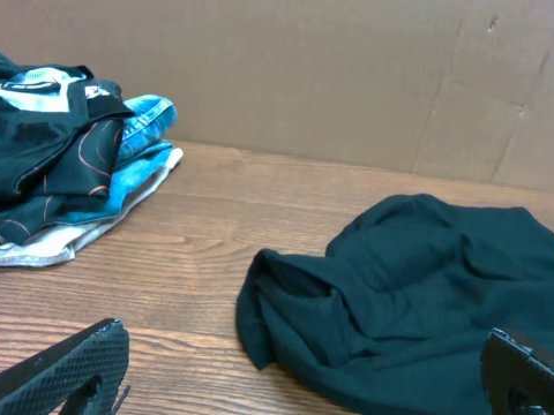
the point at 44,204 range from camera: 33.3cm
closer one (the point at 420,321, the point at 44,51): the point at 420,321
lens-to-point at 80,74 distance: 48.2cm
farther from lens, the point at 390,361 or the point at 382,82: the point at 382,82
estimated depth of the point at 416,43: 51.8cm
